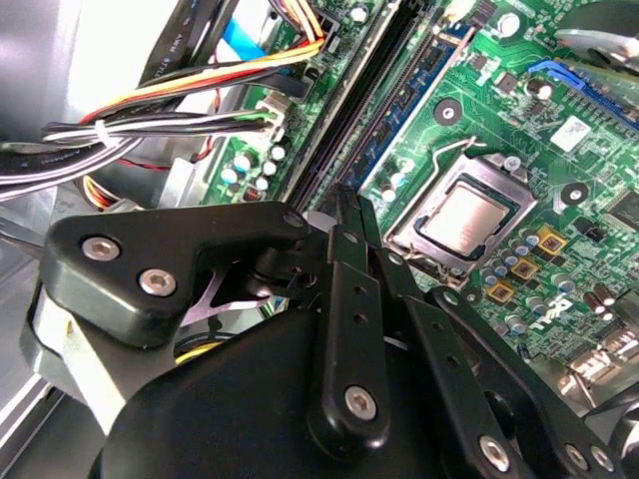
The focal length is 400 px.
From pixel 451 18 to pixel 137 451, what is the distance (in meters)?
0.168

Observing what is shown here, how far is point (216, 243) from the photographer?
9.5cm

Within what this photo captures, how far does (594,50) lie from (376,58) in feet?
0.247

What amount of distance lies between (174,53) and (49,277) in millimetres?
82

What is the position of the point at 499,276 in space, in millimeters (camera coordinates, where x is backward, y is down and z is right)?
(-213, 22, 98)

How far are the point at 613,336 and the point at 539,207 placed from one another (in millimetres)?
103

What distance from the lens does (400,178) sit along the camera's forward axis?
19.1 centimetres

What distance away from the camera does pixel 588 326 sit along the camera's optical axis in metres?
0.228

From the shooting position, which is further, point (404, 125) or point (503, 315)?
point (503, 315)

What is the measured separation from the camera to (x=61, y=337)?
7.6 centimetres

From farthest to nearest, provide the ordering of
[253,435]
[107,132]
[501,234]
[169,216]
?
1. [501,234]
2. [107,132]
3. [169,216]
4. [253,435]

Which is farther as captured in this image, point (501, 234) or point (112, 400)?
point (501, 234)

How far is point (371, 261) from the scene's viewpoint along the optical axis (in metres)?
0.130

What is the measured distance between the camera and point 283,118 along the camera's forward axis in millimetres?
160

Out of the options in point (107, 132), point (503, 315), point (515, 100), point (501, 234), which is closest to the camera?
point (107, 132)

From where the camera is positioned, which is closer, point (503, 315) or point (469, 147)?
point (469, 147)

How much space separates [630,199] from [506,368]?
5.59 inches

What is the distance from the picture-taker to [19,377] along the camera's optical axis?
0.170 metres

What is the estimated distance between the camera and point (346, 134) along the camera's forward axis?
181mm

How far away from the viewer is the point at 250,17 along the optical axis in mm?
172

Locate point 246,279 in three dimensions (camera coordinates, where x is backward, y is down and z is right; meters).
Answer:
(-0.116, 0.013, -0.021)

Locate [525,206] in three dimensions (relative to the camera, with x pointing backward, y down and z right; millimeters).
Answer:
(-188, -14, 99)

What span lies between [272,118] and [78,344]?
4.46 inches
